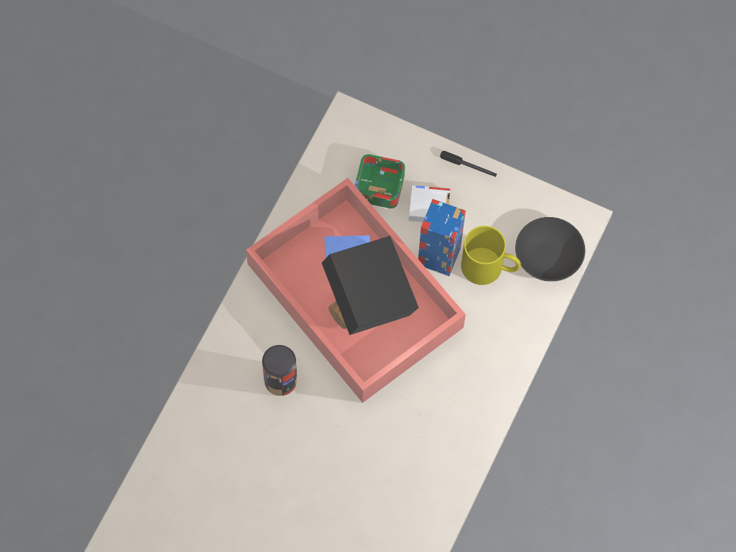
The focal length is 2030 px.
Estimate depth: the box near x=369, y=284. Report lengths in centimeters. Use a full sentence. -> Seen from the camera, the box near x=369, y=284 lies at a depth of 400 centimeters.
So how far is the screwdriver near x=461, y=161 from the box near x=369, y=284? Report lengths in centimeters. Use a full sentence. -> The vector from the screwdriver near x=461, y=161 to the box near x=369, y=284 has a length of 39 centimeters.
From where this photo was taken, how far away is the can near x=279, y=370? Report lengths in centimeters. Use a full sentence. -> The camera depth at the can near x=279, y=370 is 394 centimeters.
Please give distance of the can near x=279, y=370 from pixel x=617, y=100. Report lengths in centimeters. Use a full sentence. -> The segment joining the can near x=279, y=370 and pixel x=617, y=100 has a length of 152 centimeters.
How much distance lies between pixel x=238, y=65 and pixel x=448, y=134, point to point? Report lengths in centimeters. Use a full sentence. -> A string stretched from pixel x=238, y=65 to pixel x=448, y=134 would measure 56 centimeters.
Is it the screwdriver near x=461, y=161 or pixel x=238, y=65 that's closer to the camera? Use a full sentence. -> Between the screwdriver near x=461, y=161 and pixel x=238, y=65, the one that comes first in depth is the screwdriver near x=461, y=161.
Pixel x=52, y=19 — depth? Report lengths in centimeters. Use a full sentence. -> Along the camera's viewing axis, pixel x=52, y=19 is 515 centimeters out.
